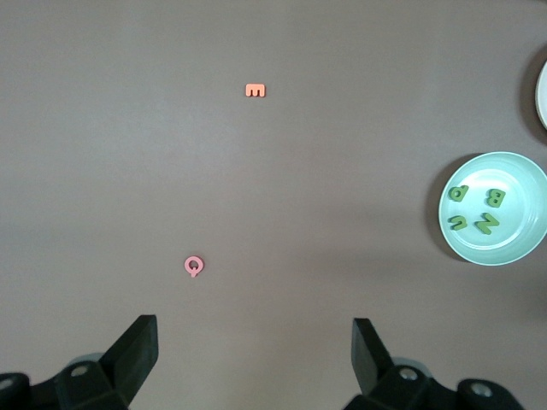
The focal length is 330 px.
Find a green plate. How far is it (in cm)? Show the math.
Pixel: (492, 207)
Edges: (492, 152), (492, 265)
Apparent span = 265 - 152 = 113 px
Actual span: about 19.8 cm
Depth = focal length * actual span / apparent span = 330 * 19.8 / 113 = 57.8 cm
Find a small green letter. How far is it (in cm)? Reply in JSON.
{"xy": [456, 194], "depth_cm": 57.9}
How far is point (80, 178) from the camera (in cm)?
58.7
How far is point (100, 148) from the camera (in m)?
0.581
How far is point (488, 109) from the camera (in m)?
0.572
